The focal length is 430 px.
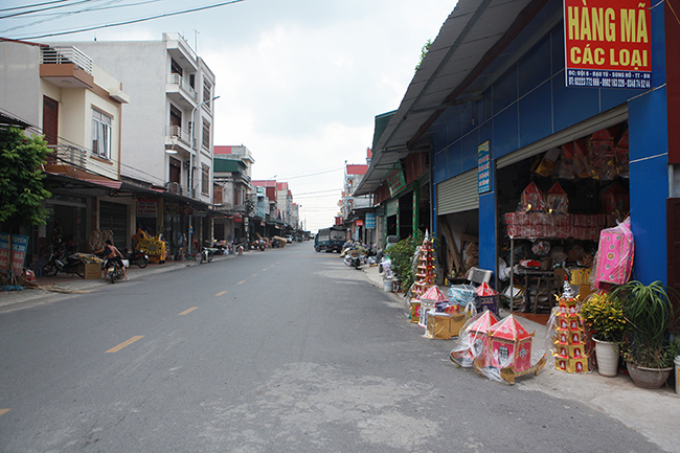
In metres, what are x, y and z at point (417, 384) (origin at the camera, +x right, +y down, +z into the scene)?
(0.82, 1.67, 4.54)

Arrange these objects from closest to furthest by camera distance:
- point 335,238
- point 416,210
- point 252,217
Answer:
point 416,210
point 335,238
point 252,217

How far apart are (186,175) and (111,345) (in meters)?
29.4

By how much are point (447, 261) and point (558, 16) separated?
8.87m

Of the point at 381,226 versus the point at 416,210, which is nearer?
the point at 416,210

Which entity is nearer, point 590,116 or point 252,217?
point 590,116

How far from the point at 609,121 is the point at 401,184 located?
1234 cm

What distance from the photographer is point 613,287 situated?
5.45 metres

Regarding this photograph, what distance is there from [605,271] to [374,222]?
3180 centimetres

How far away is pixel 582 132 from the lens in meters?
6.26

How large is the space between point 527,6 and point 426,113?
4428 millimetres

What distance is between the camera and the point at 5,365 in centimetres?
501

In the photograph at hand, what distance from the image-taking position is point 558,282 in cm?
888

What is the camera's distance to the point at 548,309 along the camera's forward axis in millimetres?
9203

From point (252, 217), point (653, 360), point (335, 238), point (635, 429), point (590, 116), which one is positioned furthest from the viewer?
point (252, 217)

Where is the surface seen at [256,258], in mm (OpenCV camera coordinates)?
(-5854, 2283, 30297)

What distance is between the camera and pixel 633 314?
460 centimetres

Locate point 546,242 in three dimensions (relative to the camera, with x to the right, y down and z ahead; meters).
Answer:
(4.53, 0.34, 9.45)

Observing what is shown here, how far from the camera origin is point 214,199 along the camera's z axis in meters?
46.6

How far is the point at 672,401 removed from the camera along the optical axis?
409cm

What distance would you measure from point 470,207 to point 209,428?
29.8 ft

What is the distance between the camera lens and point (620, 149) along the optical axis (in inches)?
270
